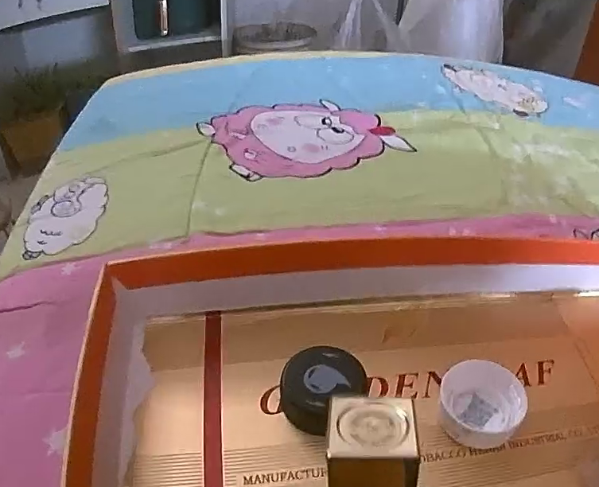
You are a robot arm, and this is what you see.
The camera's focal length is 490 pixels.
Q1. At what distance from the camera does the point at (468, 27) appear (mm)?
A1. 1175 mm, roughly.

Q2. When you look at this picture and think about how far things are from the camera, which would you say is nearer, the point at (538, 65) or the point at (334, 156)?
A2. The point at (334, 156).

Q3. Quick check: how far is the point at (538, 65) from the point at (157, 21) (mm)?
A3. Approximately 1150 mm.

Q4. depth from camera for the point at (52, 359)
[mm]
A4. The camera is 181 mm from the point at (52, 359).

Q5. What's the depth of the point at (493, 468) in this frame (mm)?
A5. Depth: 136 mm.

Q6. Which is the far one, the point at (352, 311) or the point at (157, 21)?
A6. The point at (157, 21), by depth.

Q7. I'd like to know the distance between the point at (468, 27) and the point at (52, 359). [mm]
A7. Somewhere around 1295 mm.

